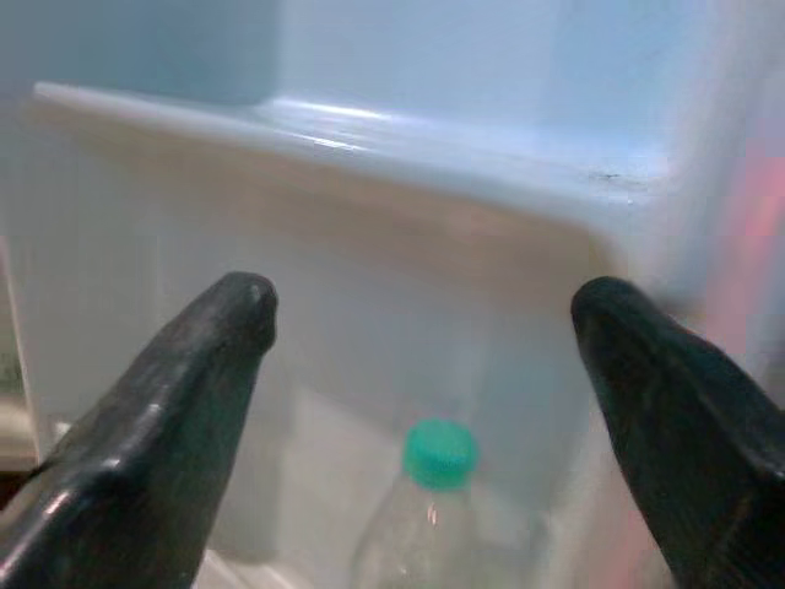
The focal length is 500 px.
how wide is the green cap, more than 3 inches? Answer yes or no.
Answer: No.
